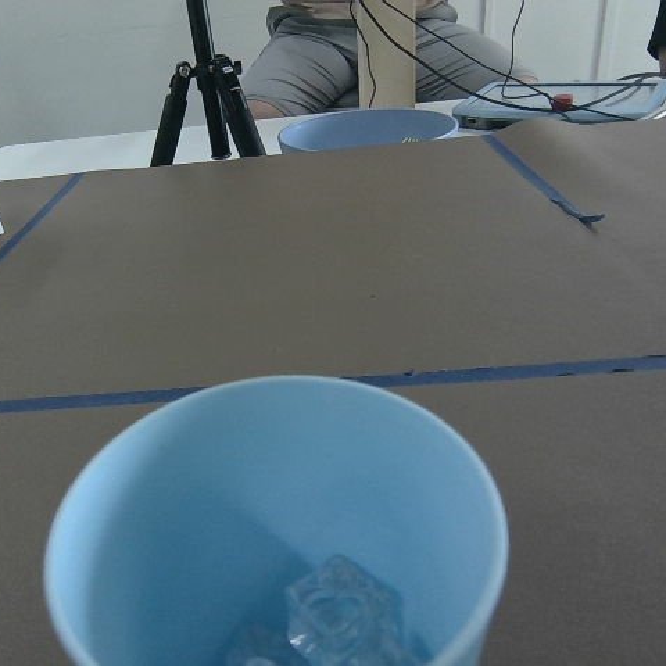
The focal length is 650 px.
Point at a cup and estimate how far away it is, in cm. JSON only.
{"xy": [222, 498], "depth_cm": 14.8}
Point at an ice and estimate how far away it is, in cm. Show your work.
Pixel: (343, 611)
Edges: (289, 610), (400, 610)
Size in the image = 400 - 289 = 111 px
Physical size ~ 2.5 cm
Depth = focal length * physical size / size in the image = 650 * 2.5 / 111 = 14.6 cm
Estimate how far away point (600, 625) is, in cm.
18.0
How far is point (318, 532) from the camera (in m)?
0.16
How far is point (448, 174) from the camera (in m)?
0.54
